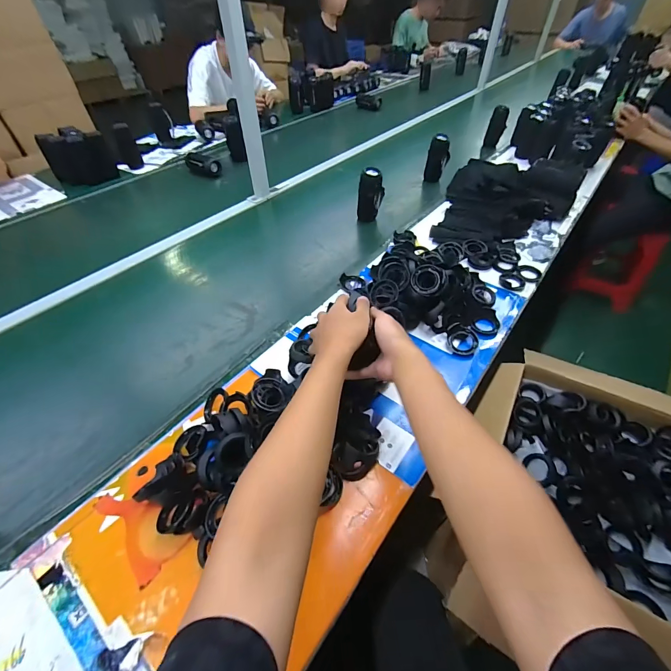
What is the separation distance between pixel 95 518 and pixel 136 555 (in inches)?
3.55

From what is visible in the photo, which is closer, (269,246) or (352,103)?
(269,246)

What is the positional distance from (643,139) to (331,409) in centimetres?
208.5

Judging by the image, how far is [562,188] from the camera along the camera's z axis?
3.521ft

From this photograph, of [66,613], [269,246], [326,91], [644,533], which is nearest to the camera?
[66,613]

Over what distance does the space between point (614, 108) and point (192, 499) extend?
2247 mm

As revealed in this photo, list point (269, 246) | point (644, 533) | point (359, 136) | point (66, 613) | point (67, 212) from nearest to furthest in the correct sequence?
point (66, 613)
point (644, 533)
point (269, 246)
point (67, 212)
point (359, 136)

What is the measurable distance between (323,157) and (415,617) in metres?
2.133

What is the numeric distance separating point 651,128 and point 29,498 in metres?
2.475

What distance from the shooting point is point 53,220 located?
120.0 cm

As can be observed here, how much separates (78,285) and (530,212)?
1.253 metres

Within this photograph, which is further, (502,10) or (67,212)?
(502,10)

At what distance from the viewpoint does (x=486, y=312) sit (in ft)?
2.479

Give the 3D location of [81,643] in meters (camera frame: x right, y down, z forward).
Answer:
(-0.302, 0.366, 0.398)

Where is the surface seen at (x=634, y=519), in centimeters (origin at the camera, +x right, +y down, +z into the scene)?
(52.3, 32.1, 58.5)

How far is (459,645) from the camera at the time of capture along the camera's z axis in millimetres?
552

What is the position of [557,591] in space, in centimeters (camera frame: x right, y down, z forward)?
(16.2, 18.7, 24.4)

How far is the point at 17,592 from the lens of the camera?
428 millimetres

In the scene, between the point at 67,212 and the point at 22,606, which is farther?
the point at 67,212

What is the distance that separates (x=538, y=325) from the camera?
1.689m

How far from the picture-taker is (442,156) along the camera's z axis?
4.003 feet

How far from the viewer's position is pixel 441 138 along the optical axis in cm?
118.6

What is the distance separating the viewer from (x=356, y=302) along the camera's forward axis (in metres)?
0.570
